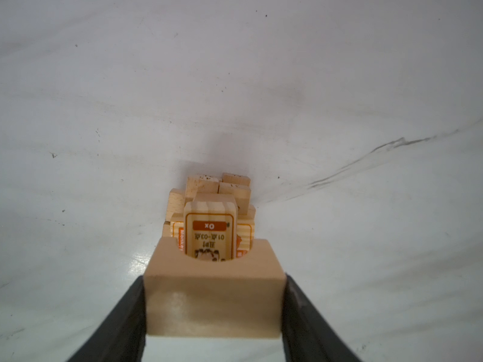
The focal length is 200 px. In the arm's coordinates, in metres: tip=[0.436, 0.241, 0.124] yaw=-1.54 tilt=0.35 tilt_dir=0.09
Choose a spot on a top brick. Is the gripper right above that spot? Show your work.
Top brick: at (209, 231)
Spot straight below the gripper: (210, 287)
Error right in the image ~ -0.002 m
Error up in the image ~ 0.016 m
Image right, in the arm's axes = (cos(yaw), sin(yaw)) = (cos(-1.54), sin(-1.54)) = (0.031, -1.000)
Image up, in the arm's axes = (-sin(yaw), cos(yaw)) = (1.000, 0.031)
Move = error right * image right + error up * image up = -0.002 * (0.031, -1.000) + 0.016 * (1.000, 0.031) = (0.016, 0.002) m
New position = tip + move = (0.436, 0.241) + (0.016, 0.002) = (0.452, 0.243) m
Distance to move = sqrt(0.016**2 + 0.002**2) = 0.016 m
Lined up (within 0.02 m)? 0.016 < 0.02, so yes
